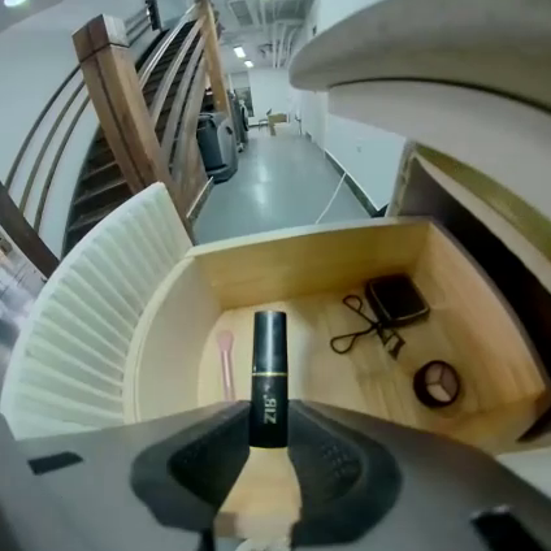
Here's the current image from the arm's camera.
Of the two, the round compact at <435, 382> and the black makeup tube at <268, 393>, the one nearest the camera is the black makeup tube.
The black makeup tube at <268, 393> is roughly 2.0 cm across.
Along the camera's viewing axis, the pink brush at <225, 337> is 24.3 cm out.
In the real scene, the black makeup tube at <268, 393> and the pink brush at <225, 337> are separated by 15.0 cm, point to point.
